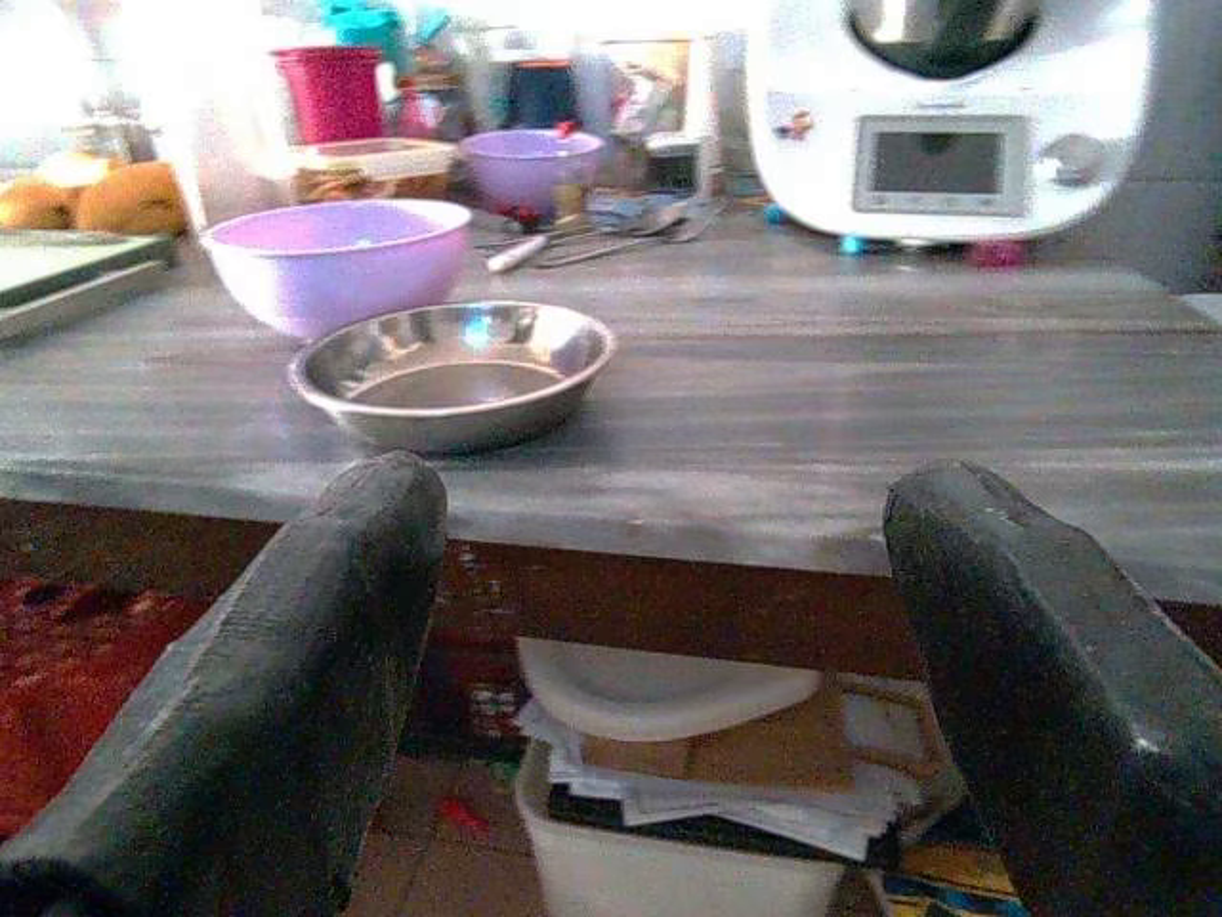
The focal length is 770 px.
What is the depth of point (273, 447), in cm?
33.2
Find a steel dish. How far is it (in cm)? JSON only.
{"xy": [453, 369], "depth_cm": 37.7}
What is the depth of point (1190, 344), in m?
0.419
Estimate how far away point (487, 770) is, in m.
1.036
